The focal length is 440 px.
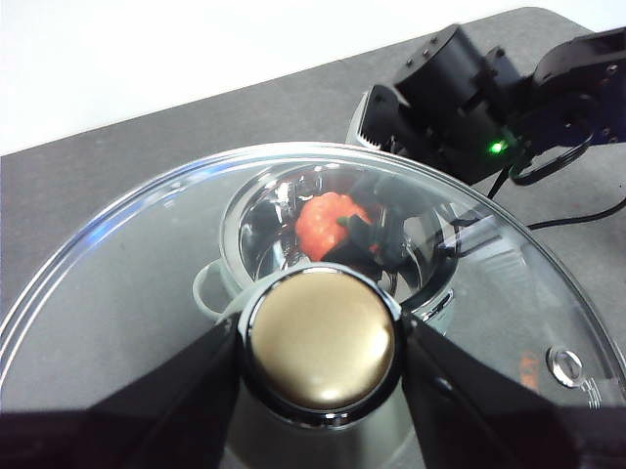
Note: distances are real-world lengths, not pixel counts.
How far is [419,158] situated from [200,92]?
60.4 centimetres

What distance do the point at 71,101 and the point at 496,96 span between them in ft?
2.179

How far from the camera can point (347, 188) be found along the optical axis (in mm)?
207

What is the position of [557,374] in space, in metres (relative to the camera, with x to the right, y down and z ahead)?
(0.091, 0.054, 0.172)

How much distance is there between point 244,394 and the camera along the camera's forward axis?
0.117 metres

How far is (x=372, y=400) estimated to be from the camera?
0.338 ft

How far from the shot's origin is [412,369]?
0.359 feet

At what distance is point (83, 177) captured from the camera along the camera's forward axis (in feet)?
2.305

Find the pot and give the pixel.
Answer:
(256, 230)

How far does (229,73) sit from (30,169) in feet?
1.217

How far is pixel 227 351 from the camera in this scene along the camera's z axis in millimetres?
106

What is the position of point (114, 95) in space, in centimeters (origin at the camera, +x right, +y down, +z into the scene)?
(-34.0, -23.2, 73.9)

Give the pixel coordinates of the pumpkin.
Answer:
(323, 223)

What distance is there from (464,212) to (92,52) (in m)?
0.688

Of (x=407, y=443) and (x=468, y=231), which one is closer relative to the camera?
(x=407, y=443)

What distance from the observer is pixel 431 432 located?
0.324 feet

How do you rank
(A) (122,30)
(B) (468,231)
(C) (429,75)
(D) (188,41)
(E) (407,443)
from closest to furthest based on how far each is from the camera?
1. (E) (407,443)
2. (B) (468,231)
3. (C) (429,75)
4. (A) (122,30)
5. (D) (188,41)

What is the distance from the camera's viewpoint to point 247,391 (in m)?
0.116

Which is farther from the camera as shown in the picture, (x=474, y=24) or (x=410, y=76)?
(x=474, y=24)
